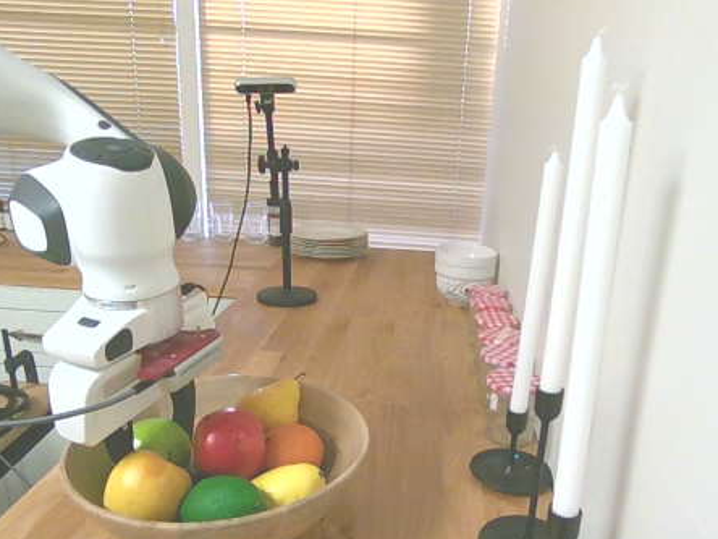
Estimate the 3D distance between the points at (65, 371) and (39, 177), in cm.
17.9
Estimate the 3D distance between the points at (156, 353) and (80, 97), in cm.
31.0
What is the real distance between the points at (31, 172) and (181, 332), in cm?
20.3
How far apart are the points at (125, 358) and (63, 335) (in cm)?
5.5
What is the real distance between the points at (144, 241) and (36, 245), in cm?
11.0
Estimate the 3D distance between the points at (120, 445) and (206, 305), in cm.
16.9
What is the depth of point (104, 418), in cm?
58.6
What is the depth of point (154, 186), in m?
0.55
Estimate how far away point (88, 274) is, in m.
0.57
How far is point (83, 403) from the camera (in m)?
0.55
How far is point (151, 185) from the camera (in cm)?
54.8
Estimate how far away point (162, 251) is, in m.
0.58
